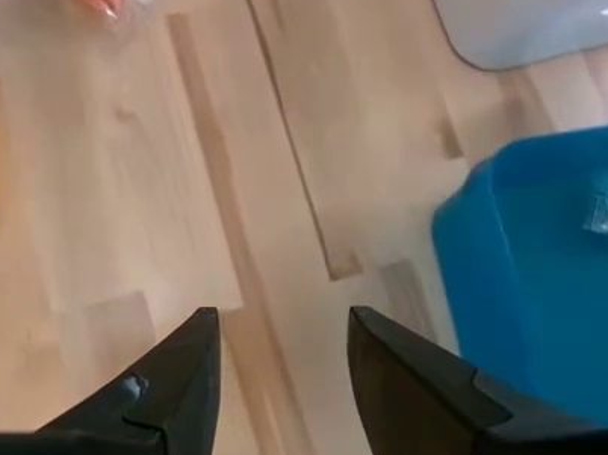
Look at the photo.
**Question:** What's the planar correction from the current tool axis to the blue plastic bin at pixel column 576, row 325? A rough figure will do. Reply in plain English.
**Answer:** Move 153 millimeters right and 66 millimeters down.

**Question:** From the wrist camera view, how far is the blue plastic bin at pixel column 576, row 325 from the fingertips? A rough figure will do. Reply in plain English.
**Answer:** Distance is 205 millimeters.

